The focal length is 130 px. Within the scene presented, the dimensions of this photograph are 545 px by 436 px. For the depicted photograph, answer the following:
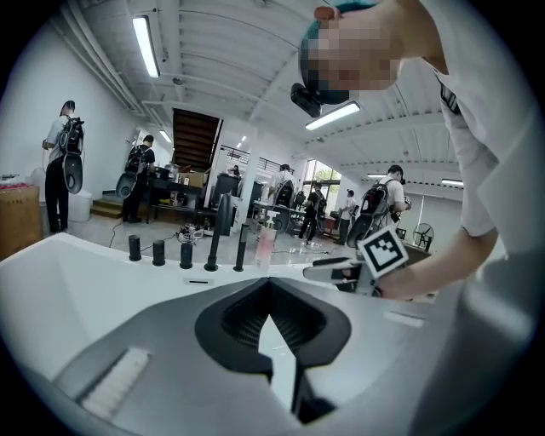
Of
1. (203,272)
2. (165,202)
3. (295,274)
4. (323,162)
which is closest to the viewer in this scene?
(203,272)

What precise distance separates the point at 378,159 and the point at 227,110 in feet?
14.933

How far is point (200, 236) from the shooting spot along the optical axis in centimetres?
207.4

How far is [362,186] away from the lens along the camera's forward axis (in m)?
4.798

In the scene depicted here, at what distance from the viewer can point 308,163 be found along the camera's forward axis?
5.332 m

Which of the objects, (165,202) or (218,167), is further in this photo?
(218,167)

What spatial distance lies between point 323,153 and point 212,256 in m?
4.741

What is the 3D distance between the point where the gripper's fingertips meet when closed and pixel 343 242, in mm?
4268

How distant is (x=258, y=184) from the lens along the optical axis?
357.8cm

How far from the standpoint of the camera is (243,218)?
10.697ft

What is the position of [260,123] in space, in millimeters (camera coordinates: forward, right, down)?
(2918, -296, -2452)

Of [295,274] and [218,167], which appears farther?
[218,167]

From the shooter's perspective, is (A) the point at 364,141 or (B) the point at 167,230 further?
(A) the point at 364,141

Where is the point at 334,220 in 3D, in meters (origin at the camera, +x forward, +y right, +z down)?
(4.447, 2.297, 0.116)

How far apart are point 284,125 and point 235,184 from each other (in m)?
2.069

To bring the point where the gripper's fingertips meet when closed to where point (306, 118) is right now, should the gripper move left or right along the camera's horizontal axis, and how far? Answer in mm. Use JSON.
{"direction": "right", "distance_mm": 814}

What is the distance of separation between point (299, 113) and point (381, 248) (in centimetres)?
328.1

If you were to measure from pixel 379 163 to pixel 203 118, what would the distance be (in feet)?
18.095

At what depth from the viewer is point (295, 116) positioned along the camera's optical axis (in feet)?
8.270

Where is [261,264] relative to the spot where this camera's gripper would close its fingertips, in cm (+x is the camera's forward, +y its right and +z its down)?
(43.9, -5.5, 15.7)

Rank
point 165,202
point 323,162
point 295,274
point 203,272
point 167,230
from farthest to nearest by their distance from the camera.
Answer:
point 323,162 → point 165,202 → point 167,230 → point 295,274 → point 203,272

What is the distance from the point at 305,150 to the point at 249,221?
2.818m

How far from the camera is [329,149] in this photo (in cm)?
367.3

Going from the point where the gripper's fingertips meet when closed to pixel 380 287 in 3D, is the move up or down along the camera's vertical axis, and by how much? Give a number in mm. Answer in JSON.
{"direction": "down", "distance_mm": 70}

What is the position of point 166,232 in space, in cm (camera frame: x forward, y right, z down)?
(192.5, -187.7, 27.0)

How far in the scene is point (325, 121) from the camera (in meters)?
1.974

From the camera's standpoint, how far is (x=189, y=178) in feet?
8.213
